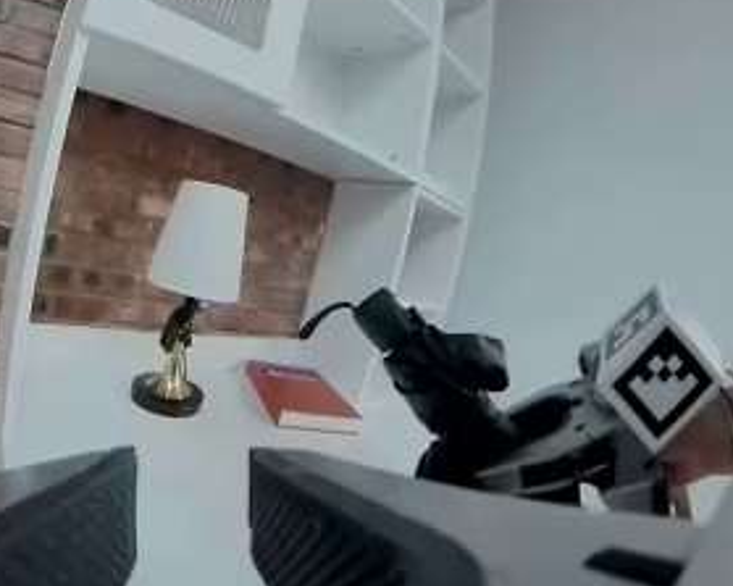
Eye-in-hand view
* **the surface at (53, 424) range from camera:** 41.3 centimeters
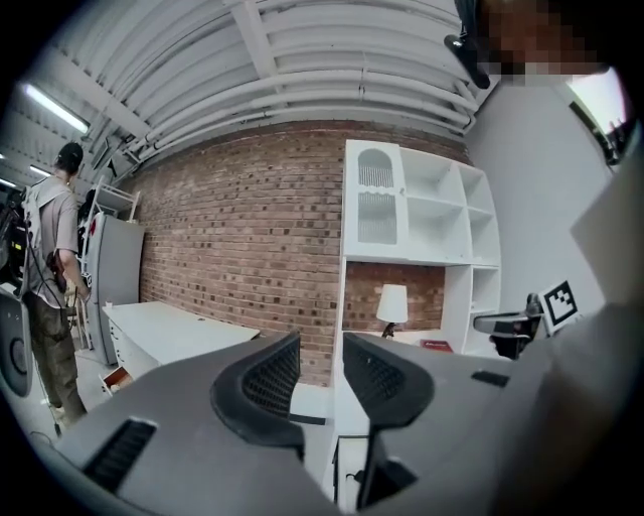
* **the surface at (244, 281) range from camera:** 101.8 centimeters
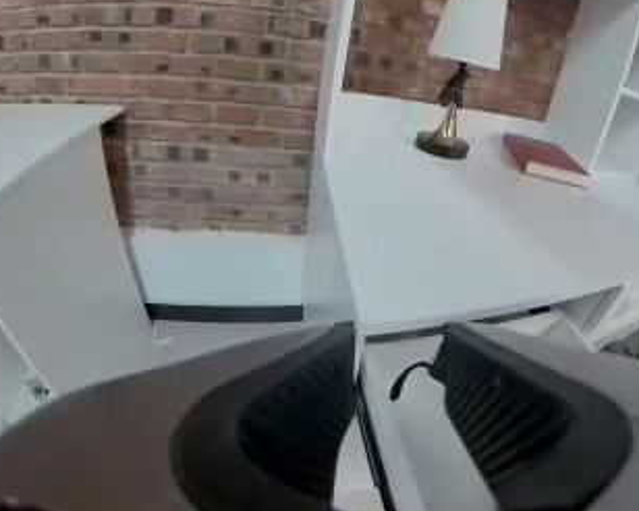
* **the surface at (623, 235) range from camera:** 40.7 centimeters
